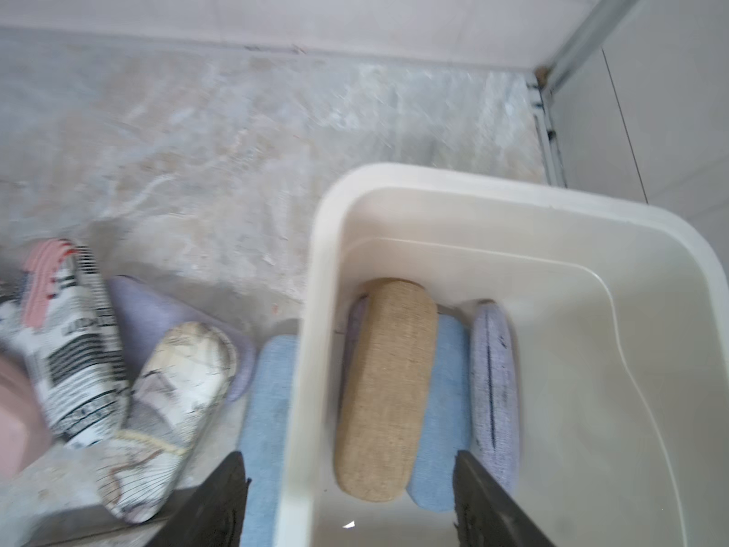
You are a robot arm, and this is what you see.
If you counted objects on each side of the photo's vertical midline, which side's count, left or right, would include the flag motif @ (68, 340)?
left

A stop to keep the flag motif @ (68, 340) from being dragged toward the gripper should go on which side of the flag motif @ (68, 340), right or left, in the camera's view?
right

